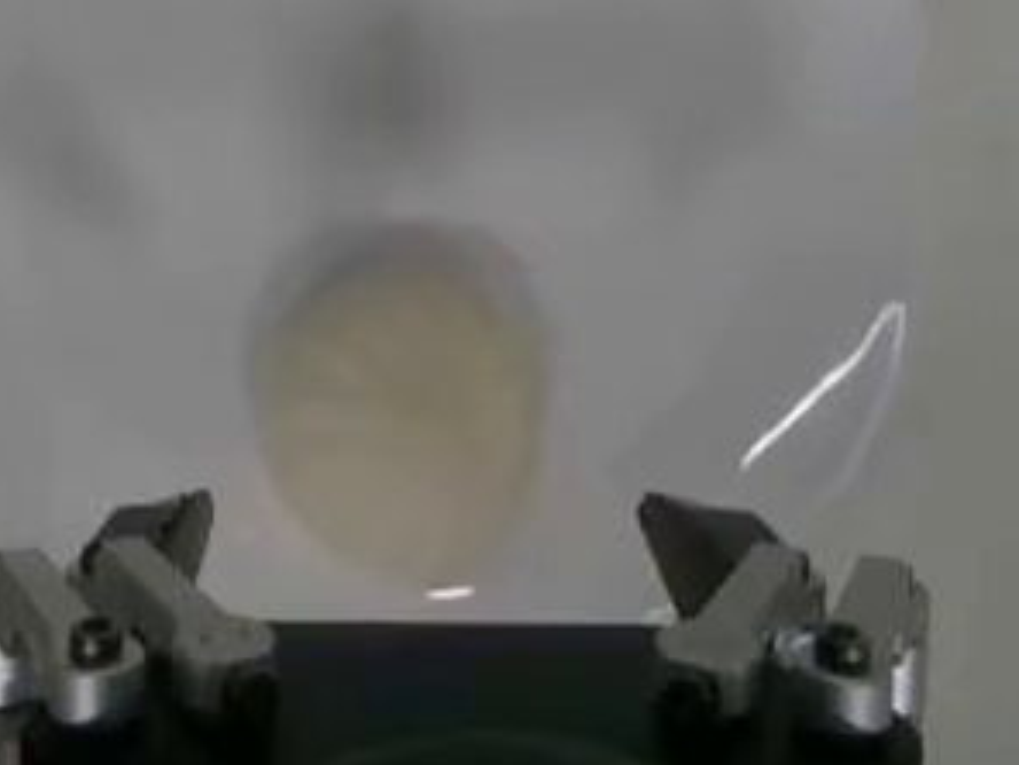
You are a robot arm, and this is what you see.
In reality, the bun at (401,418) is 88 millimeters wide.
Measured from the camera, the bun at (401,418) is 326 millimeters away.
